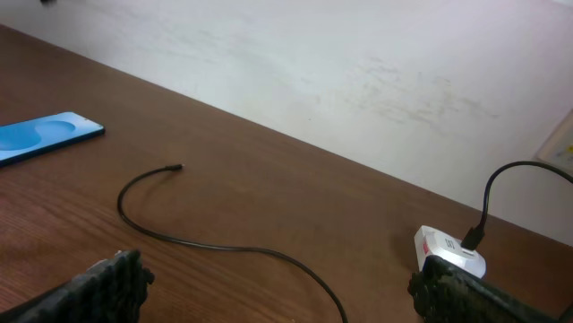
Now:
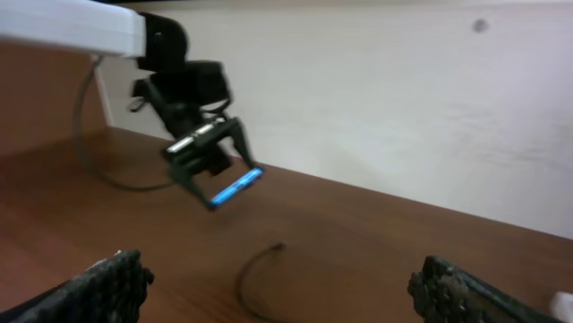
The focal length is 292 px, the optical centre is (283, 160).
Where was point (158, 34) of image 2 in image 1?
moved
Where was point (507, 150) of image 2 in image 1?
[405, 109]
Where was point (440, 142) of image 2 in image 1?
[352, 92]
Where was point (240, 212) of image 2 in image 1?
[134, 130]
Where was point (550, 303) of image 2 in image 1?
[415, 234]
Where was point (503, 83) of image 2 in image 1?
[415, 45]
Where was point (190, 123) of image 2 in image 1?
out of view
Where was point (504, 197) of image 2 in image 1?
[394, 152]
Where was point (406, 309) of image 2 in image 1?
[300, 233]
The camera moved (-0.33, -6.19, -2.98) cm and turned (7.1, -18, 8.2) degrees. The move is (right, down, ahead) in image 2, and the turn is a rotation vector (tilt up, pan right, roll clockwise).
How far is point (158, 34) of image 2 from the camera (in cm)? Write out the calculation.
Match in image 1: it moved, so can't triangulate
Depth by eye ~ 36.4 cm
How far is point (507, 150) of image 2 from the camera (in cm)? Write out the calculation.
Match in image 1: (405, 109)
Lens distortion: small
Corrected for the turn = (405, 109) rotated by (-7.1, 18, -8.2) degrees = (521, 112)
Parallax in y = 112 - 150 = -38 px
Pixels from centre = 112 - 160 = -48 px
Depth = (focal length * move down - pixels from centre * move ahead) / parallax = (292 * (-6.19) - (-48) * (-2.98)) / (-38) = (-1807.48 - 143.04) / (-38) = -1950.52 / (-38) = 51.3 cm
